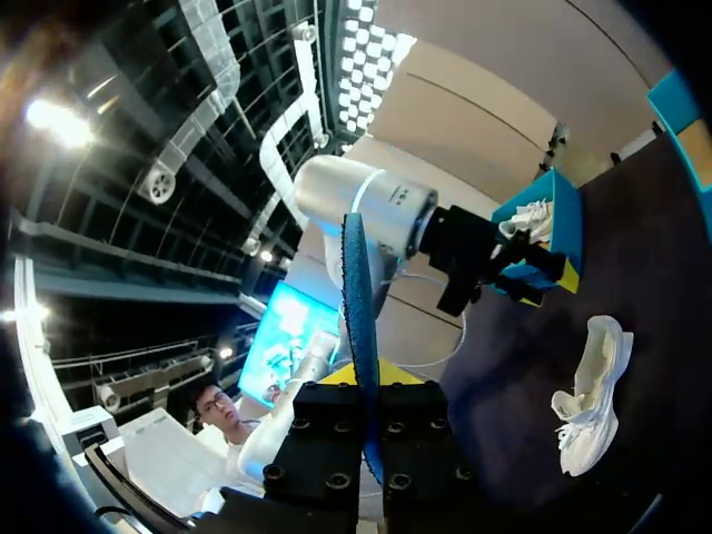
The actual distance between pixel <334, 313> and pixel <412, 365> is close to 3 ft.
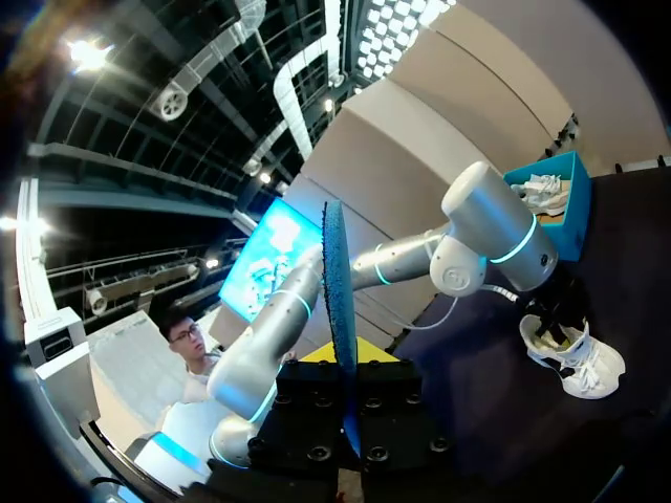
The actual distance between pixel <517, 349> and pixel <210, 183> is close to 25 ft.
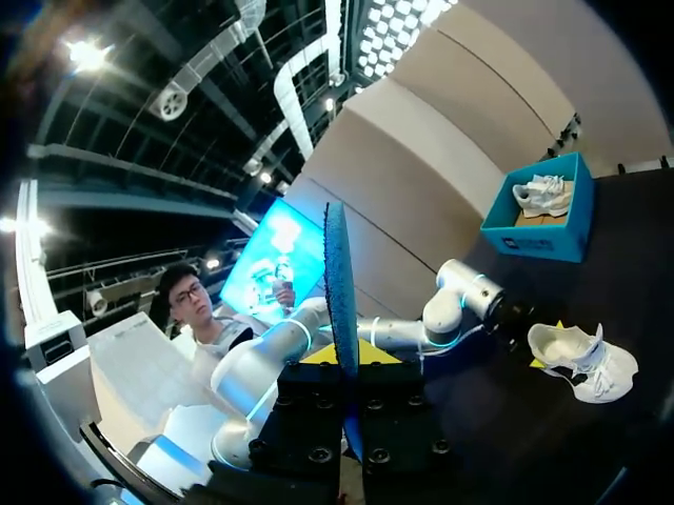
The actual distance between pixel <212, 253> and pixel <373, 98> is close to 24 ft.
